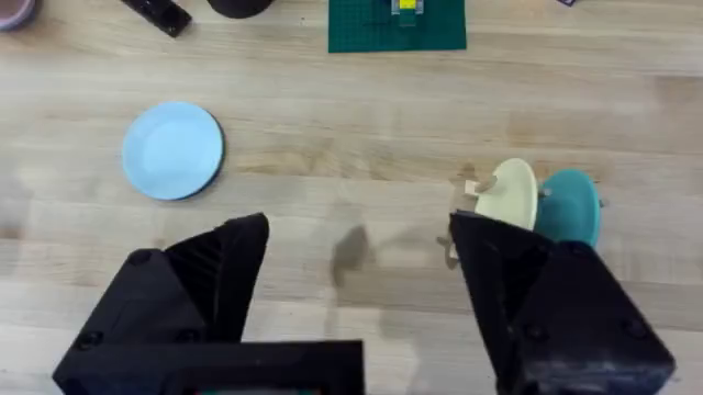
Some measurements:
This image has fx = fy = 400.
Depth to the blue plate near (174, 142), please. approximately 459 millimeters
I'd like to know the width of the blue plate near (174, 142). approximately 117 millimeters
